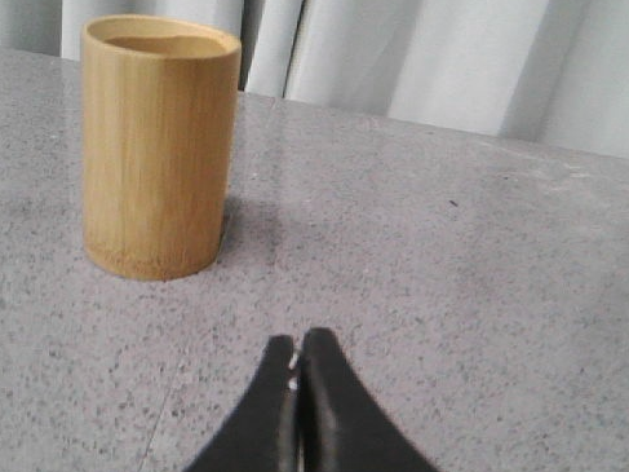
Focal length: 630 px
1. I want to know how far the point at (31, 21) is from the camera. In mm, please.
675
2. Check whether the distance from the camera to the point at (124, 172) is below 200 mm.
no
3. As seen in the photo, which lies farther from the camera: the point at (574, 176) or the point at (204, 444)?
point at (574, 176)
